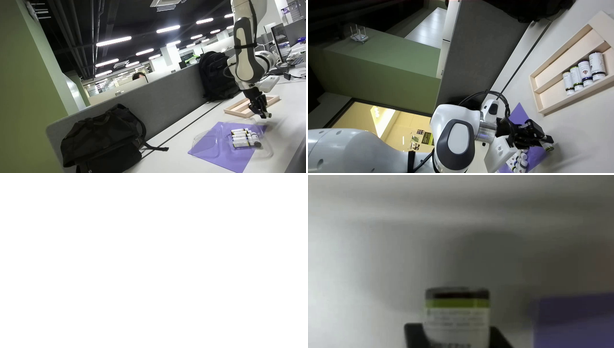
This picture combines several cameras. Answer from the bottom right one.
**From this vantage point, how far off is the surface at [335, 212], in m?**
0.183 meters

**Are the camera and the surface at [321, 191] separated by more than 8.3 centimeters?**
yep

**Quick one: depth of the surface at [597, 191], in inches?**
7.7 inches

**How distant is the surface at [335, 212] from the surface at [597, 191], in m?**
0.112 meters

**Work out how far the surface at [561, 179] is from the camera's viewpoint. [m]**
0.193 meters

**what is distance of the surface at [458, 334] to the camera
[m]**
0.151 meters

